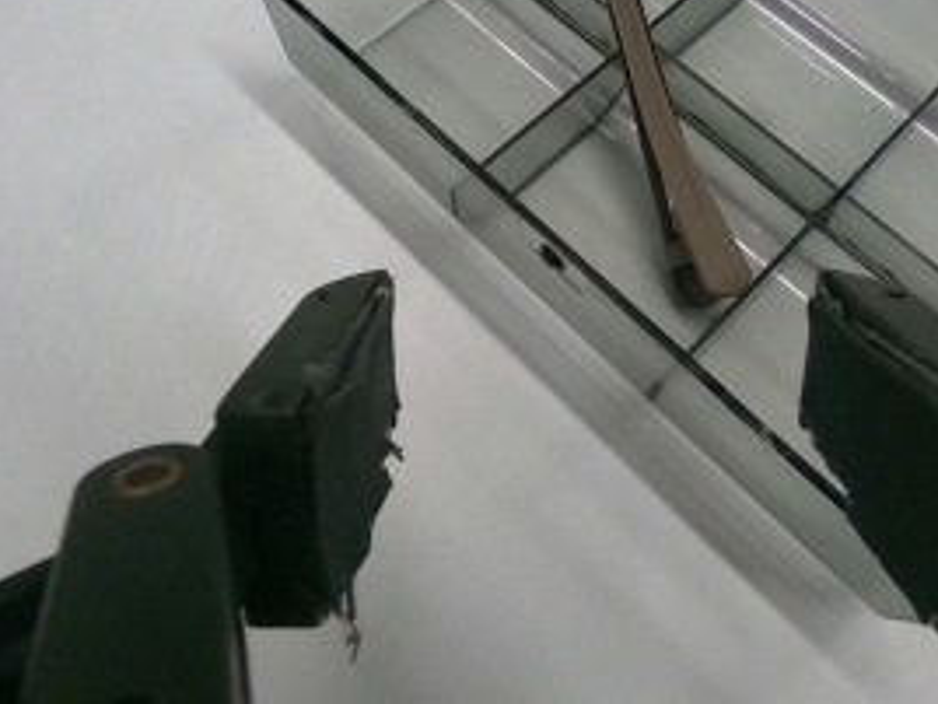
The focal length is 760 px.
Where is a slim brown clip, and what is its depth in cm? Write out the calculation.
Position in the image: (712, 274)
Edge pixels: (609, 17), (720, 297)
Apparent size = √((720 − 609)² + (297 − 17)²) = 301 px
Physical size ≈ 7.1 cm
Depth = focal length × physical size ÷ apparent size = 760 × 7.1 ÷ 301 = 17.9 cm
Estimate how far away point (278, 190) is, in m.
0.188
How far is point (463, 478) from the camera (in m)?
0.165
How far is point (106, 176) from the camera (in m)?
0.188
